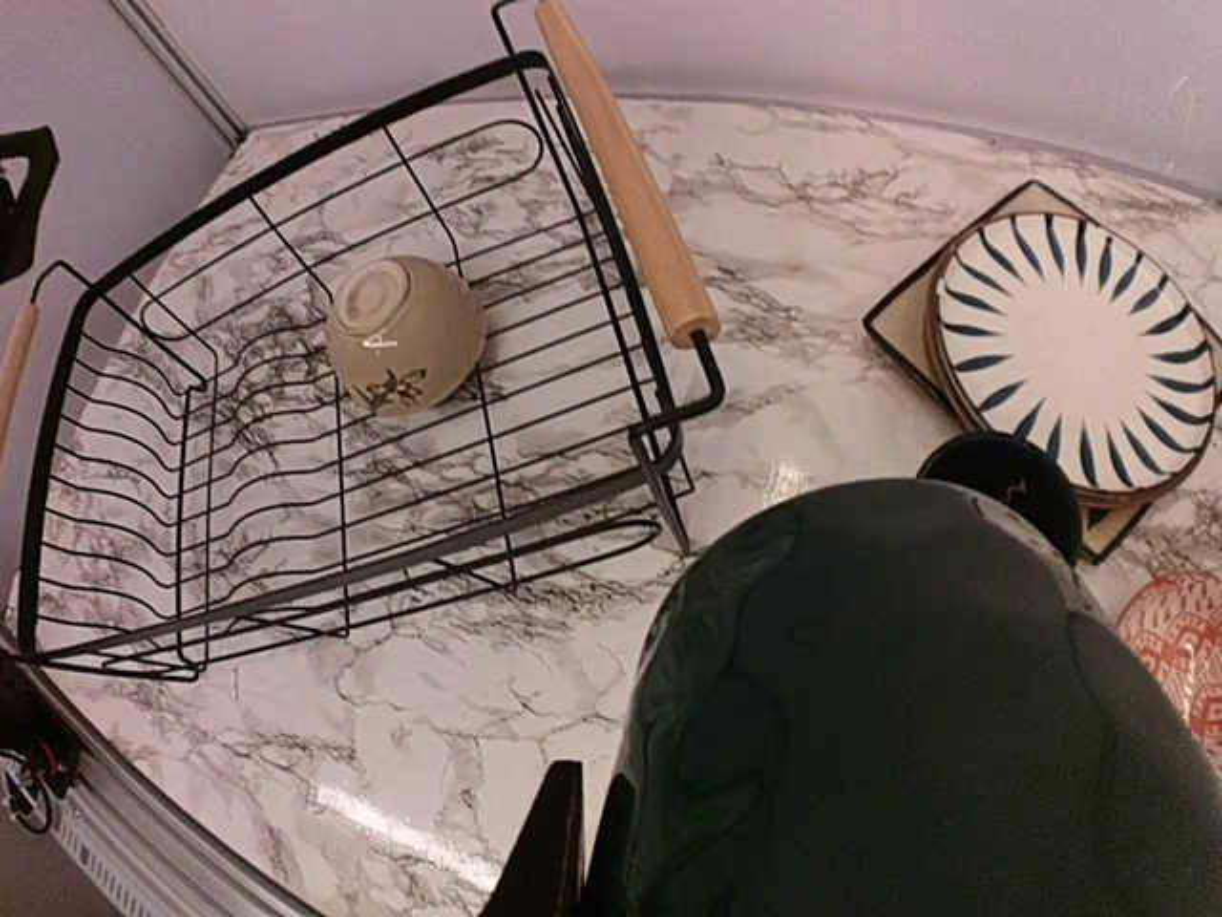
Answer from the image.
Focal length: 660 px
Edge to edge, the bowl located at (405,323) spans 10.5 centimetres.
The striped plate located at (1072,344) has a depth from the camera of 33.1 centimetres.
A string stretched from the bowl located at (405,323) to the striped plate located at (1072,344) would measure 42.0 centimetres.
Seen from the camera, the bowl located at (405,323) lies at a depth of 39.5 centimetres.
